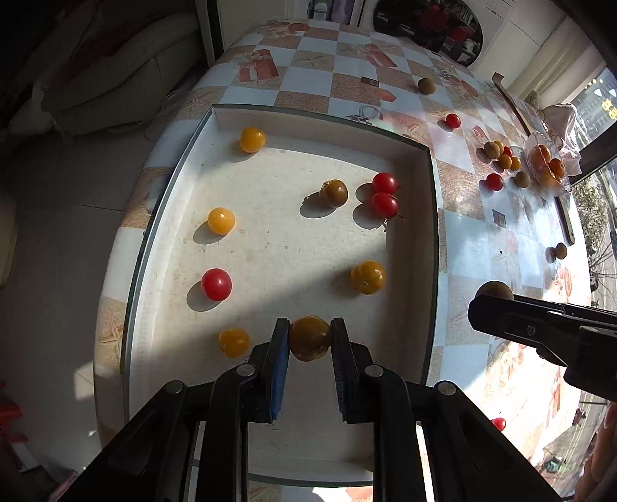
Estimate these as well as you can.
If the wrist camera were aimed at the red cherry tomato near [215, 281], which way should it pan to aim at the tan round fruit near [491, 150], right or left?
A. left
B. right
B
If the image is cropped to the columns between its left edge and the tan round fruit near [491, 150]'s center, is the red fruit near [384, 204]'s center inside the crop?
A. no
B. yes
B
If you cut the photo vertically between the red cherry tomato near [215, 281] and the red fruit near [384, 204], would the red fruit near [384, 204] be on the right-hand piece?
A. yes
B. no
A
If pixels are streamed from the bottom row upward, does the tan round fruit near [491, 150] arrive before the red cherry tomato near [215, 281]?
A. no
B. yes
A
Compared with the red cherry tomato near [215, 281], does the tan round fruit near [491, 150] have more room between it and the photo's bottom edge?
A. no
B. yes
B
